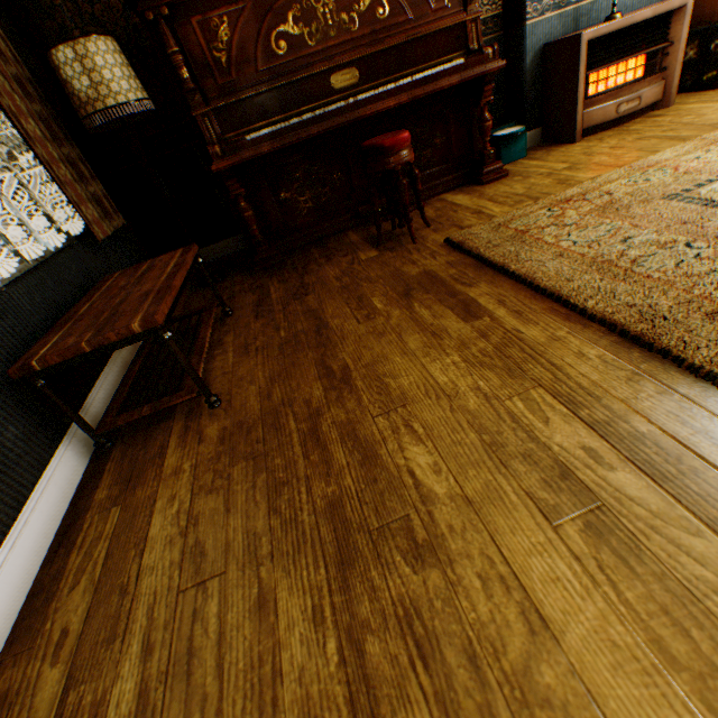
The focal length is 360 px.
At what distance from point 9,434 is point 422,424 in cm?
165

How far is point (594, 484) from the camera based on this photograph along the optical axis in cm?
102

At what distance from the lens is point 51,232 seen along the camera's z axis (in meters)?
20.7

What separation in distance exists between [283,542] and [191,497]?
49 cm

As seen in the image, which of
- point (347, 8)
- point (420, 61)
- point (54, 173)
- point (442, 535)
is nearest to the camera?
point (442, 535)

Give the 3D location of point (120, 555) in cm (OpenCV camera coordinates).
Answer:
(-85, 70, 128)

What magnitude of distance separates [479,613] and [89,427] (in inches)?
71.8

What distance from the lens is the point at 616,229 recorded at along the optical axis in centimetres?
203

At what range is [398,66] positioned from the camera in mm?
2982

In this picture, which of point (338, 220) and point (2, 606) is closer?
point (2, 606)

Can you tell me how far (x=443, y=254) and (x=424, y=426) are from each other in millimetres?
1576

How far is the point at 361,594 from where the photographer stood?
961 mm

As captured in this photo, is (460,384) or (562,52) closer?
(460,384)

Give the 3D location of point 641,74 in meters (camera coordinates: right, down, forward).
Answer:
(2.95, -2.97, 3.75)

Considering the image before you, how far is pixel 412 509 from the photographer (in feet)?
3.63

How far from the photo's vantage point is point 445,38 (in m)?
2.97

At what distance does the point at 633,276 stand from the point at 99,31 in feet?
14.5

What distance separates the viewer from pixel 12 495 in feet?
4.46

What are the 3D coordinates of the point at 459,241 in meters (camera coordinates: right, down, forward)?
(0.71, -0.83, 2.53)

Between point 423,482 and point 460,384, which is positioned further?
point 460,384

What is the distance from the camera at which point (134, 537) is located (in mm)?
1325

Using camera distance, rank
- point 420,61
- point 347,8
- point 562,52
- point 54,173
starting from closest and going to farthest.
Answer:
point 54,173 < point 347,8 < point 420,61 < point 562,52

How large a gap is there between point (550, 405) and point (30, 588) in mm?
1955
